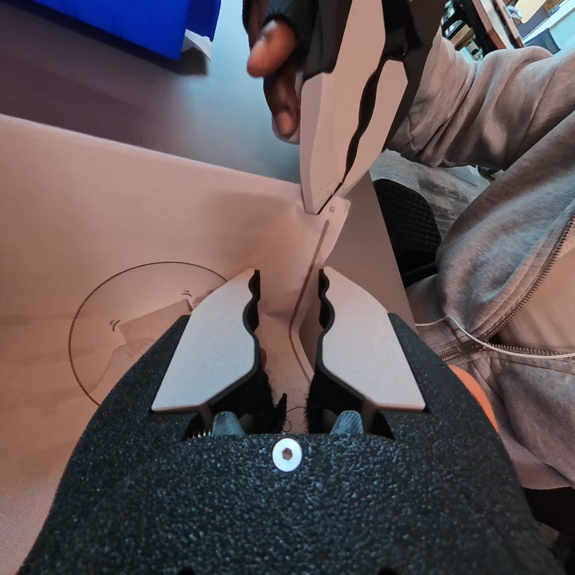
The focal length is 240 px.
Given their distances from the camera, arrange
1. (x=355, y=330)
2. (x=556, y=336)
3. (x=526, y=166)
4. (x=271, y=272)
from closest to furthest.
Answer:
(x=355, y=330), (x=271, y=272), (x=556, y=336), (x=526, y=166)

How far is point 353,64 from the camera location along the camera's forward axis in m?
0.10

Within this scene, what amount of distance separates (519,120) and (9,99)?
17.60 inches

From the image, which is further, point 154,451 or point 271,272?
point 271,272

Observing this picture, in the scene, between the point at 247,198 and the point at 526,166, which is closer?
the point at 247,198

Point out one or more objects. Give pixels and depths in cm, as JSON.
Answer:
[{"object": "grey sleeve", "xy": [466, 102], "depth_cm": 28.9}]

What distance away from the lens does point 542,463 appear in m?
0.22

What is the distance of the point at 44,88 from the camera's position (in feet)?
0.48

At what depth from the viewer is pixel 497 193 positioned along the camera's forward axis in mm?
281

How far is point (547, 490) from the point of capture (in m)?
0.35

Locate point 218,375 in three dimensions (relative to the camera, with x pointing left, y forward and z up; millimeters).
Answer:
(20, 71, -26)

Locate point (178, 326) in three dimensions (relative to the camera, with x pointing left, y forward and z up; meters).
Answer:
(0.040, 0.089, -0.014)

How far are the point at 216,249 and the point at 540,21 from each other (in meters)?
4.74

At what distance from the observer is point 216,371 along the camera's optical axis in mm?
72

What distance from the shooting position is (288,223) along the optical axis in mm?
150

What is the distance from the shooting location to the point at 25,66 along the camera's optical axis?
0.14 m

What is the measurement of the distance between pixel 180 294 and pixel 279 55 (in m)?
0.13

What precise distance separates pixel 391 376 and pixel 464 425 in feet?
0.06
